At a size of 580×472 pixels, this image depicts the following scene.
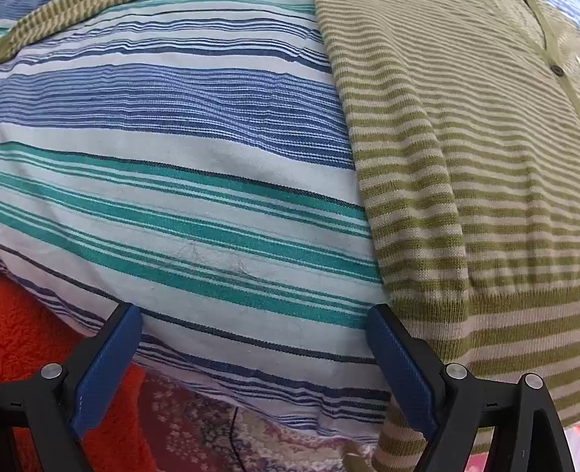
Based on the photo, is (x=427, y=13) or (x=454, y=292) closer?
(x=454, y=292)

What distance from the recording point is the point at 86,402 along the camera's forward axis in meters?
0.058

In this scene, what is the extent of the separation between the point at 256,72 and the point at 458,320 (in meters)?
0.146

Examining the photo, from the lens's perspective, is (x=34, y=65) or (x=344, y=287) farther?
(x=34, y=65)

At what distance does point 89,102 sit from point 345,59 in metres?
0.141

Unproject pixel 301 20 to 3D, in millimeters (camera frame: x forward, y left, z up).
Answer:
(171, -12, 144)

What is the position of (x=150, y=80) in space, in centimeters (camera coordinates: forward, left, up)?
(13.7, 7.3, 8.4)

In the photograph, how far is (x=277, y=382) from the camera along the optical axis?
0.113m

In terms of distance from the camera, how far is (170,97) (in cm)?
13.1

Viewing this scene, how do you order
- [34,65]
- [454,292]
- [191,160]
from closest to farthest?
[454,292] → [191,160] → [34,65]

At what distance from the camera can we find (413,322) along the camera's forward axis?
10.6cm

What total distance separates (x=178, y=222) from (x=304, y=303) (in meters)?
0.057

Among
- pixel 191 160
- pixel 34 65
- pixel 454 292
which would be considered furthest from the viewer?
pixel 34 65

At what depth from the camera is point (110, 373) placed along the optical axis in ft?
0.248

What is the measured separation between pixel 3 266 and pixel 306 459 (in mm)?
570

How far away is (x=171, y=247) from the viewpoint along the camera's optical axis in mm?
112

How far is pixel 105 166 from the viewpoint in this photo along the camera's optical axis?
0.391ft

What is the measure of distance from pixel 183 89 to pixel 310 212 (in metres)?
0.089

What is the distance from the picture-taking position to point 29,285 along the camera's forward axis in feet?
0.385

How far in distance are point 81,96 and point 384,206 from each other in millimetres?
171

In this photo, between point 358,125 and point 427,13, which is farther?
point 427,13

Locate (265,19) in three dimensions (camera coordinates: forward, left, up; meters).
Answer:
(0.165, 0.012, 0.141)

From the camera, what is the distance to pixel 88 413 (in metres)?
0.058
